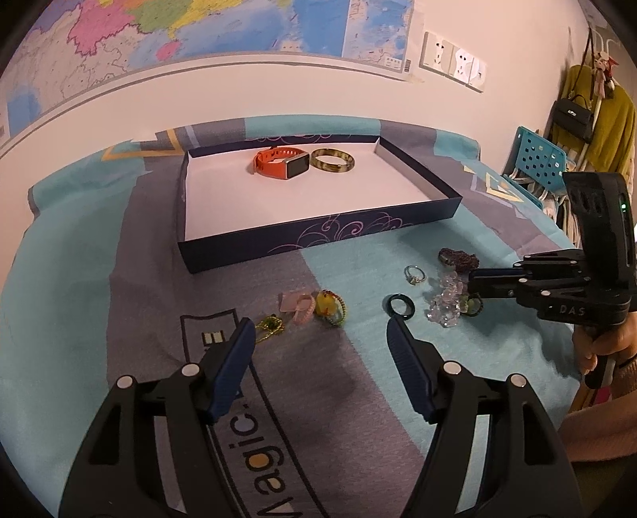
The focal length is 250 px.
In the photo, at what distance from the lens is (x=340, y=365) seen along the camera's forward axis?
13.8 cm

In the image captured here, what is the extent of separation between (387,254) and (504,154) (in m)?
0.857

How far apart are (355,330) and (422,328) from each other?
0.051 metres

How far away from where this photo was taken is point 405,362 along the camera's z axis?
0.292ft

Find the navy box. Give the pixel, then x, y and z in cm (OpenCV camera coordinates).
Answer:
(318, 235), at (-0.2, -1.8, 20.0)

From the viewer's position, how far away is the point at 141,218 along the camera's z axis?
0.204 m

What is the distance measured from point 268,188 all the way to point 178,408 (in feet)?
0.790

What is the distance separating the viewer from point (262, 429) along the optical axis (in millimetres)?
105

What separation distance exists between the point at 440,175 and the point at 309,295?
13.09 inches

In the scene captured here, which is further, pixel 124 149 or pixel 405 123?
pixel 405 123

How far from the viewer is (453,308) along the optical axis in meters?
0.173

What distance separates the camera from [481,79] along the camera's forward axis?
40.6 cm

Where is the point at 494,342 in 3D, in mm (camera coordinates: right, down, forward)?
(143, 70, 155)

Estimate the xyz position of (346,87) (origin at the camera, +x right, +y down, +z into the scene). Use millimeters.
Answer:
(46, -300, 357)

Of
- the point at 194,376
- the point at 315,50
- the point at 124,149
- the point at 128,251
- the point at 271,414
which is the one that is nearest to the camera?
the point at 194,376

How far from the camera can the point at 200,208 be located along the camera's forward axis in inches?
8.80

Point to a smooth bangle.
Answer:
(332, 162)

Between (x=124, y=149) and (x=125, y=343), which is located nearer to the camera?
(x=125, y=343)

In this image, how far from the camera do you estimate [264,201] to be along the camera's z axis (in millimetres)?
242
